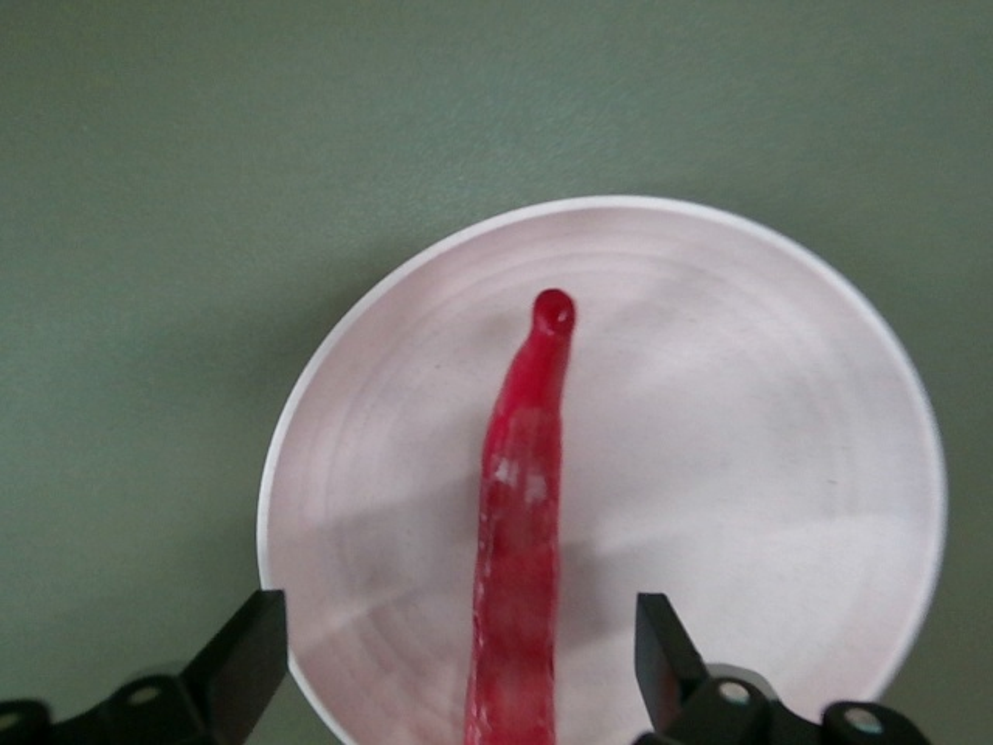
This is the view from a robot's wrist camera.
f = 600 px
Prompt: What's the lateral misalignment of the red chili pepper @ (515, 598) relative to the jaws? (in cm) Reply in plain English.
Response: With respect to the gripper tips, the lateral displacement of the red chili pepper is 1.4 cm to the right.

Prompt: What advance is still needed to bring the fingertips level with the red chili pepper? (in cm) Reply in plain English.
Response: For the fingertips to be even with the red chili pepper, the arm must advance 0.8 cm.

